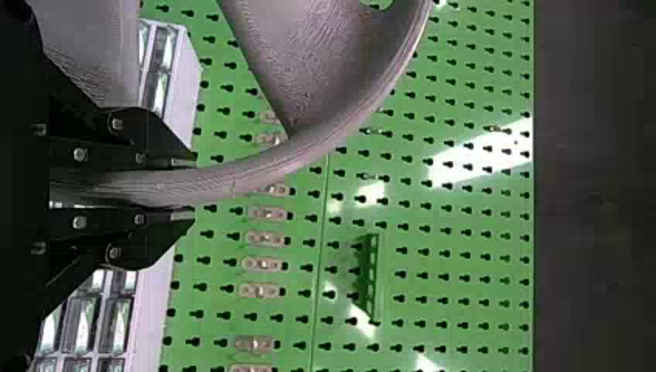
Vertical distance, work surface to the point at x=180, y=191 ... 55 cm
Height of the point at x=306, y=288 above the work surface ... 0 cm
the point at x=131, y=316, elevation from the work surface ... 16 cm
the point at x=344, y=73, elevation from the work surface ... 53 cm
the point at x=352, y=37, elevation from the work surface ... 53 cm
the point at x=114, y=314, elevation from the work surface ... 16 cm
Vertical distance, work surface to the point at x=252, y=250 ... 0 cm
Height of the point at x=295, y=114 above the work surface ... 52 cm
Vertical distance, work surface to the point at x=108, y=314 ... 16 cm
